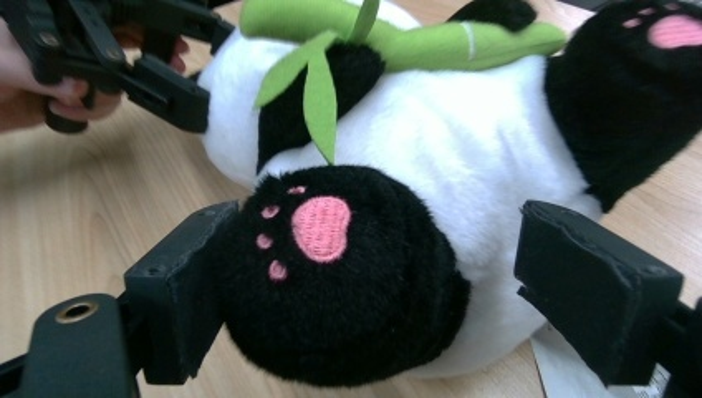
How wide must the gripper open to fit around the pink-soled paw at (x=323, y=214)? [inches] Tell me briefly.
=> The width of the pink-soled paw at (x=323, y=214) is 0.4 in.
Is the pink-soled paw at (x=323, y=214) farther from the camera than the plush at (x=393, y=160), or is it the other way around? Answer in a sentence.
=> Of the pink-soled paw at (x=323, y=214) and the plush at (x=393, y=160), the one with the larger depth is the plush.
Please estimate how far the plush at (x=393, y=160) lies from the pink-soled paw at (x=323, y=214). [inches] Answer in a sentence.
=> The segment joining the plush at (x=393, y=160) and the pink-soled paw at (x=323, y=214) has a length of 1.5 in.
